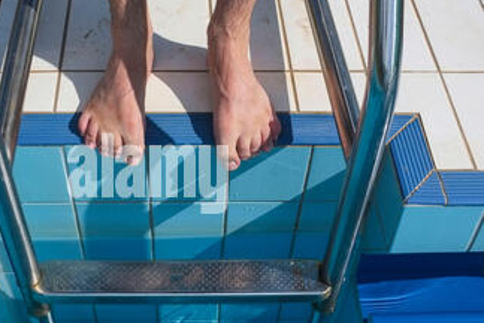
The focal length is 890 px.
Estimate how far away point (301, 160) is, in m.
1.66
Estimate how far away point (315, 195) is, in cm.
174.0
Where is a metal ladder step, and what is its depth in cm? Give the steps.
Pixel: (184, 281)
Endpoints: (38, 284), (324, 284)
Size in pixels = 324 − 38 = 286 px
Physical size ≈ 47.0 cm
Distance from the camera = focal length × physical size ÷ size in pixels = 890 × 47.0 ÷ 286 = 146.3 cm
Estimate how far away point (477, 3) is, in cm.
184.0
